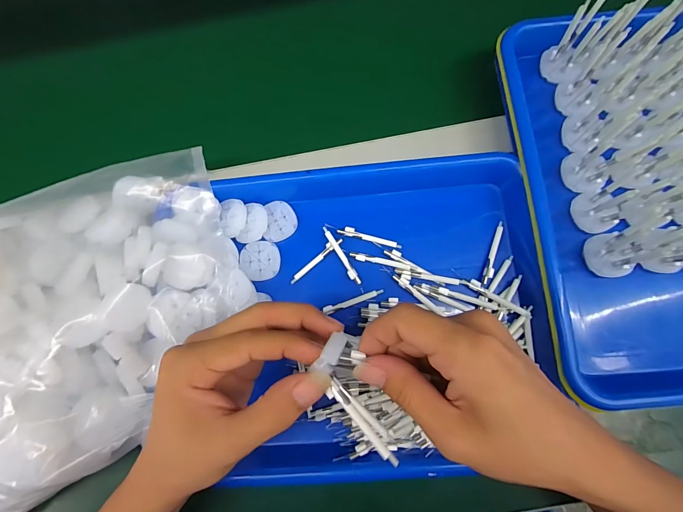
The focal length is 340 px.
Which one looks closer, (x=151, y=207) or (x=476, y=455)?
(x=476, y=455)

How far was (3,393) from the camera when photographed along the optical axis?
212 mm

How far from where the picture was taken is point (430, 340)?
0.169 meters

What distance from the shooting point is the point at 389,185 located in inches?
12.57

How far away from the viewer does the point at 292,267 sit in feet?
1.017

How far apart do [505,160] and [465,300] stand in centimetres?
12.3

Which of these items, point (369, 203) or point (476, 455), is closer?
point (476, 455)

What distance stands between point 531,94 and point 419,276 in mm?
213

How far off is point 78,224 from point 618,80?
1.615 feet

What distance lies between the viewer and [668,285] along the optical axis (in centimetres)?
28.0

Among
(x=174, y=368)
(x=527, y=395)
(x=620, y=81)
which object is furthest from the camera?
(x=620, y=81)

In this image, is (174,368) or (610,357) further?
(610,357)

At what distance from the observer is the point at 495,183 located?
1.006 feet

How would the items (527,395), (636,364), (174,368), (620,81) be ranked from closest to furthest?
(527,395), (174,368), (636,364), (620,81)

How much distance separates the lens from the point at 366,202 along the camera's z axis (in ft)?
1.056

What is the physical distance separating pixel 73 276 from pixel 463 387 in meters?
0.282

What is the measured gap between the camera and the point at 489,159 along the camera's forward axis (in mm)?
292

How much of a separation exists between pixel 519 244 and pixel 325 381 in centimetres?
21.6

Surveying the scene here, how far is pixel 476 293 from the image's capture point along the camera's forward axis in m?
0.292

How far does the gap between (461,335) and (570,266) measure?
19.3 cm

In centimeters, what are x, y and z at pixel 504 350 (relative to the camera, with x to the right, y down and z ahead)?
(7.7, 4.5, 16.2)

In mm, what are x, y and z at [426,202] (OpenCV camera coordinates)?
(80, -50, 322)

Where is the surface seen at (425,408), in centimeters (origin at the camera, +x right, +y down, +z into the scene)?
(4.3, 7.8, 17.6)
